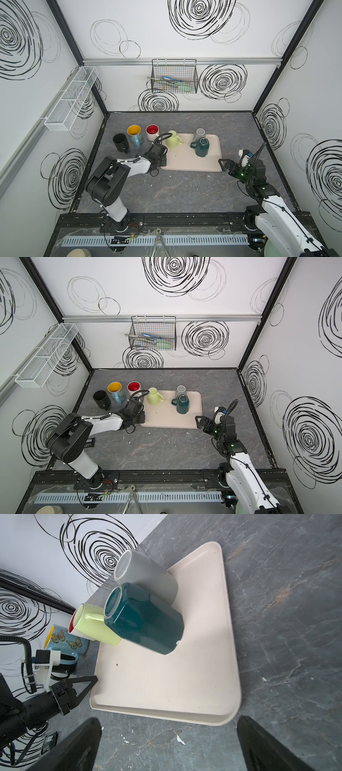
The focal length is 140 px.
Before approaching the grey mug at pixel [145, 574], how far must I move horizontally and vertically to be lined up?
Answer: The offset is 0.042 m to the left and 0.075 m up.
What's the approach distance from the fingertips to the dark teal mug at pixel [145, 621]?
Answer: I'd say 0.132 m.
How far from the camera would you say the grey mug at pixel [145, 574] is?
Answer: The camera is 0.247 m from the grey mug at pixel [145, 574].
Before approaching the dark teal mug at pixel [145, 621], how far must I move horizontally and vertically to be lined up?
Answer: Jog 0.034 m to the left and 0.022 m up.
